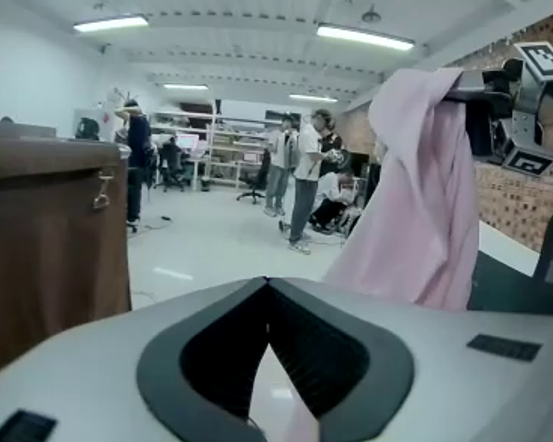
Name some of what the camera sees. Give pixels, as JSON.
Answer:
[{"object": "cart", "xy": [0, 240]}, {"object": "garment", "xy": [415, 187]}]

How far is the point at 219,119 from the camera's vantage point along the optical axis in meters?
4.623

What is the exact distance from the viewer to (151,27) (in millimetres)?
2202

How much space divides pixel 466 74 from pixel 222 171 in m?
5.338

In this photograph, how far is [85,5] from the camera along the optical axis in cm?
155.5

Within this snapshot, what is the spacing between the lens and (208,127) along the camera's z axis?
462.2 centimetres

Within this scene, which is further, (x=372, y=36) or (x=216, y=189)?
(x=216, y=189)

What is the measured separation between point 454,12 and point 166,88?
5577 mm

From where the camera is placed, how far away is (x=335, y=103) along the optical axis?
15.803 ft

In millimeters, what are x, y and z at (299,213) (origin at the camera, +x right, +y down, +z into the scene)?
(252, -80, 2557)

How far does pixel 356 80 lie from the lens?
154.76 inches

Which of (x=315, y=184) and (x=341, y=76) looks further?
(x=341, y=76)

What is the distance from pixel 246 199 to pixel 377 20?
379.7 cm

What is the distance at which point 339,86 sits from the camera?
4.449 m

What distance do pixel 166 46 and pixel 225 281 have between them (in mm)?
4218

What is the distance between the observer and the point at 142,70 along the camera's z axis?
4046 mm

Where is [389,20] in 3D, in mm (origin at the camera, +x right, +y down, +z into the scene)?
(1496, -2403, 1959)

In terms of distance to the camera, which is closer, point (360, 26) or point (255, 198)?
point (360, 26)
